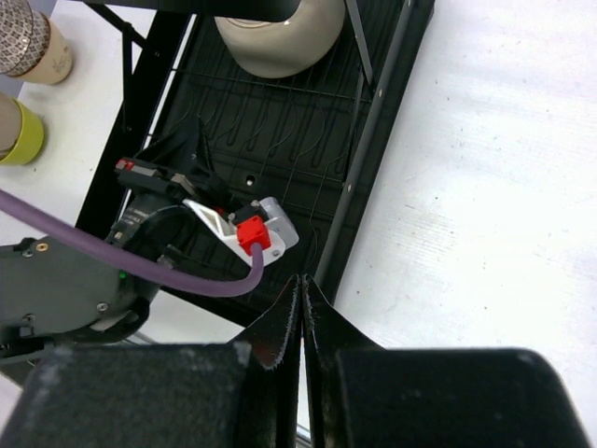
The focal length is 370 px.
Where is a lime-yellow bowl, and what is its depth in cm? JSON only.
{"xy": [30, 142], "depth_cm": 57.0}
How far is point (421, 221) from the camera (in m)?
0.40
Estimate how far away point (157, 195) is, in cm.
28.6
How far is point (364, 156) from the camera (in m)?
0.36
